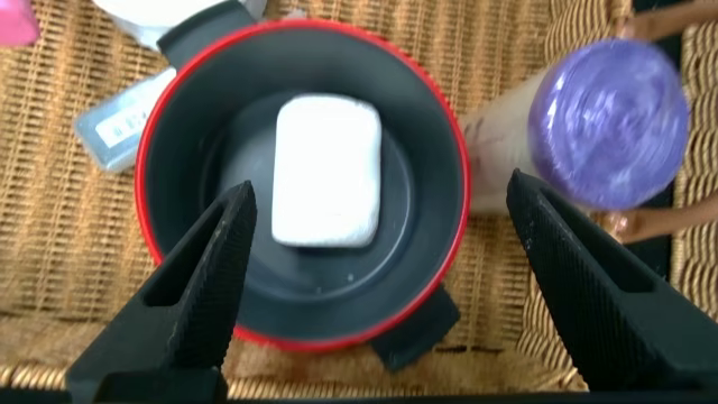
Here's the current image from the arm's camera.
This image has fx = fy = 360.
Prompt: depth of the red pot at 333,341
Options: 66.6 centimetres | 31.3 centimetres | 14.7 centimetres | 141.8 centimetres
Response: 14.7 centimetres

Prompt: Need depth of the purple-lidded cylinder at 611,118 from the camera.
Options: 12.7 centimetres | 7.3 centimetres
Response: 12.7 centimetres

Prompt: Camera distance of the white block at 325,167?
Options: 10.5 centimetres | 17.8 centimetres
Response: 17.8 centimetres

Prompt: how far is it the purple-lidded cylinder at 611,118 to the white block at 325,167
Options: 11.7 centimetres | 8.0 centimetres
Response: 11.7 centimetres

